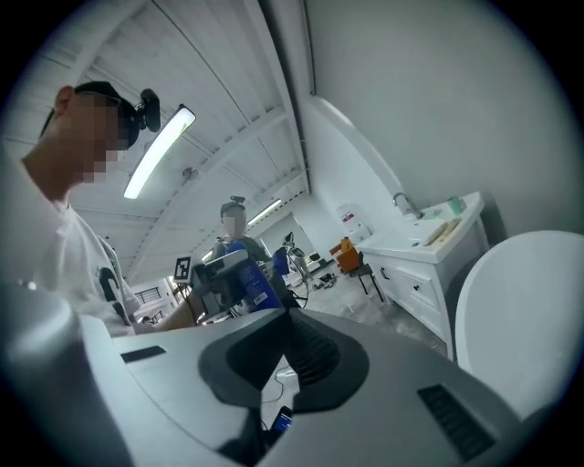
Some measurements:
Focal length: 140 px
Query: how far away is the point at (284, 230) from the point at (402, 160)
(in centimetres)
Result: About 369.3 cm.
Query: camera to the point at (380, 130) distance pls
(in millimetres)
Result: About 878 mm.
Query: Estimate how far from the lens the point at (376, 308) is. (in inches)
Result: About 54.4 in.
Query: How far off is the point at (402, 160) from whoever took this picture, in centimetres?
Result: About 87.7 cm.
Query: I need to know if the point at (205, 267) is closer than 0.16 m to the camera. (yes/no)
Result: No.
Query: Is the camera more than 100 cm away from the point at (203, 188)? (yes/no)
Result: Yes.
